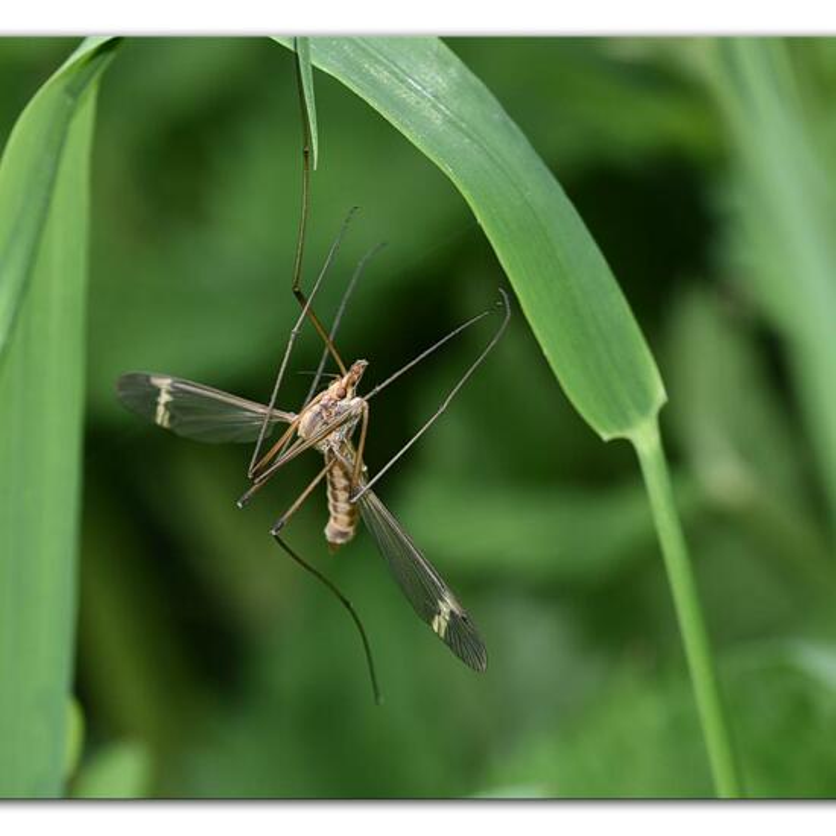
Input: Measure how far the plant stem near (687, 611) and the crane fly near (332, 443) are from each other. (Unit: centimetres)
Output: 4.3 cm
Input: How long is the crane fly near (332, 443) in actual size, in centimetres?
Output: 6.4 cm
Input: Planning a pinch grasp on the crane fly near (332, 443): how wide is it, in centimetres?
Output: 3.3 cm
